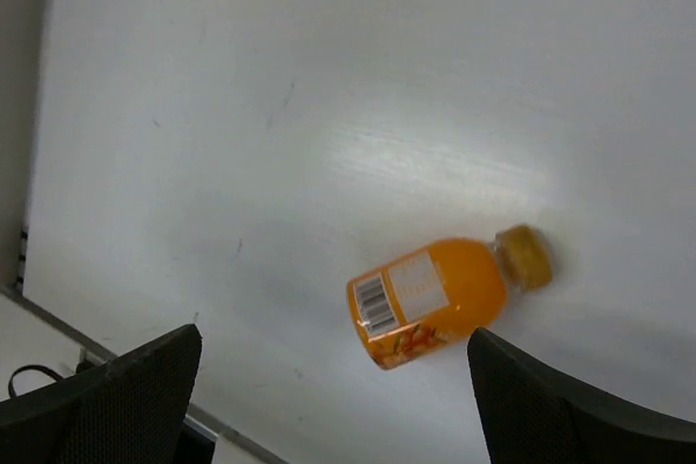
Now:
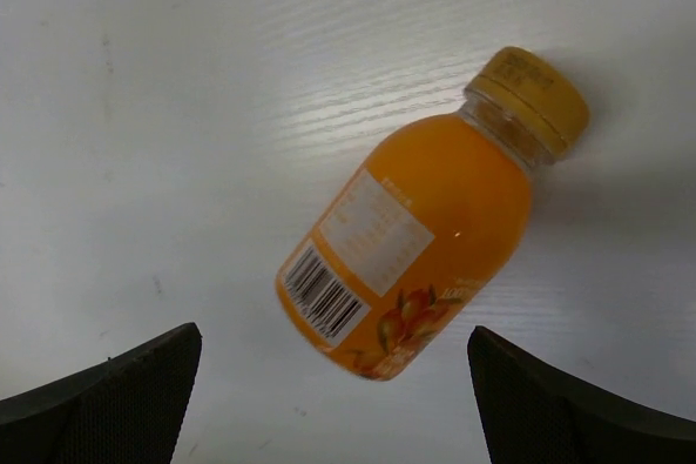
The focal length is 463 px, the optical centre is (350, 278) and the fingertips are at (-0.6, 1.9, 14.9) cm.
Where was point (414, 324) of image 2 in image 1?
[416, 344]
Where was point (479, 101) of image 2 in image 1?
[500, 245]
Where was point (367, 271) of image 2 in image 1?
[406, 306]
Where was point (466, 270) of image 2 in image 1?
[456, 328]
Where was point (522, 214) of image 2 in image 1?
[496, 312]
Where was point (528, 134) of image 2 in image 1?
[517, 274]
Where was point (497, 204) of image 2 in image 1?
[486, 302]
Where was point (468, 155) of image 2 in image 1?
[483, 270]
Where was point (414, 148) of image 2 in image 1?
[458, 253]
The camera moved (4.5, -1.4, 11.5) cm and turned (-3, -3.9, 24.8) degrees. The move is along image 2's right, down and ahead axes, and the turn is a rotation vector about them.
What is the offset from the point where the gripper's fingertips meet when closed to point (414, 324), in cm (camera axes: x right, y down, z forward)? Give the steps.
Same point in image 1: (416, 344)
Lens distortion: small
With the camera's turn undone = (416, 344) rotated by (3, 3.9, -24.8) degrees = (464, 280)
Shift in x = 464 - 414 = 50 px
Pixels from centre = 464 - 350 = 114 px
Depth = (focal length * move right - pixels from centre * move ahead) / shift = (463 * 4.5 - 114 * 11.5) / 50 = (2083.5 - 1311) / 50 = 772.5 / 50 = 15.4 cm
Right of the camera = (x - centre x) * depth / focal length = (414 - 350) * 15.4 / 463 = 2.1 cm
Down from the camera = (y - centre y) * depth / focal length = (324 - 278) * 15.4 / 463 = 1.5 cm
Offset = (right, down, depth) - fingertips = (2.1, 1.5, 15.4) - (-0.6, 1.9, 14.9) = (2.7, -0.4, 0.5) cm
Between the fingers? maybe
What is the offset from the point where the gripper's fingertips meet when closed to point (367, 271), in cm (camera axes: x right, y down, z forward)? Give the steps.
Same point in image 1: (406, 306)
Lens distortion: small
With the camera's turn undone = (406, 306) rotated by (3, 3.9, -24.8) degrees = (439, 250)
Shift in x = 439 - 367 = 72 px
Pixels from centre = 439 - 350 = 89 px
Depth = (focal length * move right - pixels from centre * move ahead) / shift = (463 * 4.5 - 89 * 11.5) / 72 = (2083.5 - 1023.5) / 72 = 1060 / 72 = 14.7 cm
Right of the camera = (x - centre x) * depth / focal length = (367 - 350) * 14.7 / 463 = 0.5 cm
Down from the camera = (y - centre y) * depth / focal length = (271 - 278) * 14.7 / 463 = -0.2 cm
Offset = (right, down, depth) - fingertips = (0.5, -0.2, 14.7) - (-0.6, 1.9, 14.9) = (1.1, -2.1, -0.2) cm
Between the fingers? maybe
